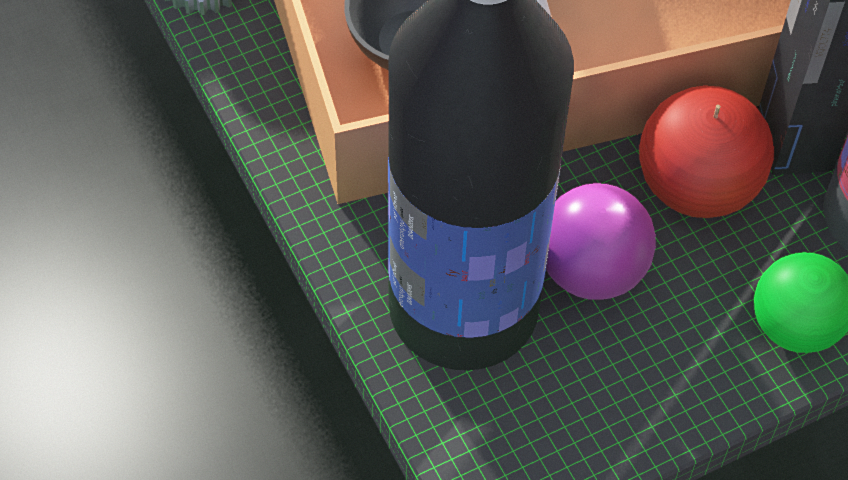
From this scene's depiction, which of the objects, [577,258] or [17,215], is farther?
[17,215]

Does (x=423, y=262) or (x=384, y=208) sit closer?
(x=423, y=262)

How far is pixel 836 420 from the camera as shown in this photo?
1921mm

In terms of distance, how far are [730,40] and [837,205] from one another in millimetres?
116

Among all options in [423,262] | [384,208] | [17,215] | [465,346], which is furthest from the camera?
[17,215]

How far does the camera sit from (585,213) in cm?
100.8

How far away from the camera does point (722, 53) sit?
106.6cm

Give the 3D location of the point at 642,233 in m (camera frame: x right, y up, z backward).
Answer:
(0.123, 0.004, -1.013)

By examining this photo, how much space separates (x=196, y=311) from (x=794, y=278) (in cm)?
107.8

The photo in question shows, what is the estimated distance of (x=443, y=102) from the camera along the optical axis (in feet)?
2.71

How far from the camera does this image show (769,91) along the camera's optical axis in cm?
109.5

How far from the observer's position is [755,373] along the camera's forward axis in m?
1.03

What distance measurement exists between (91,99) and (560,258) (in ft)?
3.99

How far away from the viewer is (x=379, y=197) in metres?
1.09

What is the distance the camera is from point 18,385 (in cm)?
192.7

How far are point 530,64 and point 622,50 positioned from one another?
0.34 m

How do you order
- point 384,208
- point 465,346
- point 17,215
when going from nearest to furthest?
point 465,346, point 384,208, point 17,215

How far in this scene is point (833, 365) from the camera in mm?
1035

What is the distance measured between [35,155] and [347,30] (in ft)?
3.32

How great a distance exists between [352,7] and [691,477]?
356mm

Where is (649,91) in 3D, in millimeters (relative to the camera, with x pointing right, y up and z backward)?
(135, 89, -1079)

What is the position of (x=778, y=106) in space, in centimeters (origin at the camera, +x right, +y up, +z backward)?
(21.1, 8.0, -107.6)

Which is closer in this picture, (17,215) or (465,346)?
(465,346)
